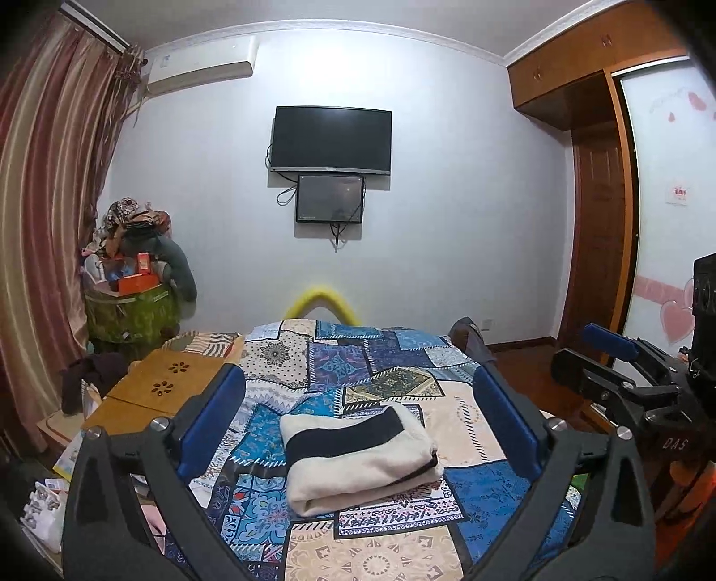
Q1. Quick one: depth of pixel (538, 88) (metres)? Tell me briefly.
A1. 1.26 m or so.

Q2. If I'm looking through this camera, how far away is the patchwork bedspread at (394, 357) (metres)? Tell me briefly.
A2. The camera is 0.90 m from the patchwork bedspread at (394, 357).

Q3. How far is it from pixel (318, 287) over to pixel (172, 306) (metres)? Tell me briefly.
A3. Looks like 0.99 m.

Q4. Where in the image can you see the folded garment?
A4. (358, 456)

